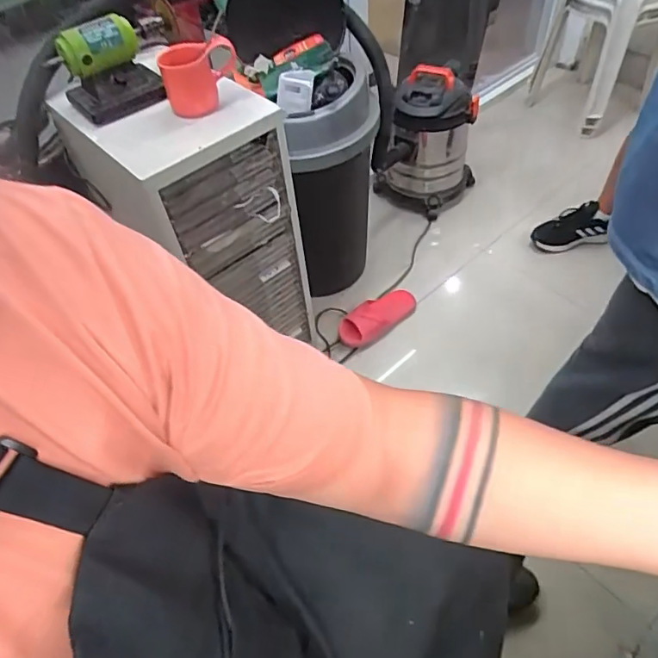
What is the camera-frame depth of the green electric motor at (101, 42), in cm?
89.0
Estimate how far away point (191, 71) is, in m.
0.860
